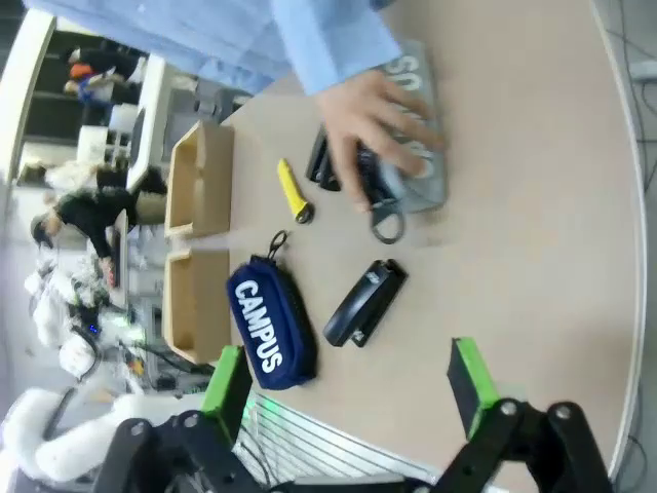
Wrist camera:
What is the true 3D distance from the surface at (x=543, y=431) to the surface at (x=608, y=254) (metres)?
Around 0.238 m.

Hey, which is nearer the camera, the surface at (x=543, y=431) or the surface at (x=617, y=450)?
The surface at (x=543, y=431).

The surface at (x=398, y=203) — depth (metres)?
Around 0.357 m.

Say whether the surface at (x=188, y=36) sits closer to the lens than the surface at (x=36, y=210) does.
Yes.

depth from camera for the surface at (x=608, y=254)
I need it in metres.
Around 0.244 m.

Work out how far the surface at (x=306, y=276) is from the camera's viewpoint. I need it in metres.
Around 0.560 m.

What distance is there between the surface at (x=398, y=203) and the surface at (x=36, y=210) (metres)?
Around 6.296 m.

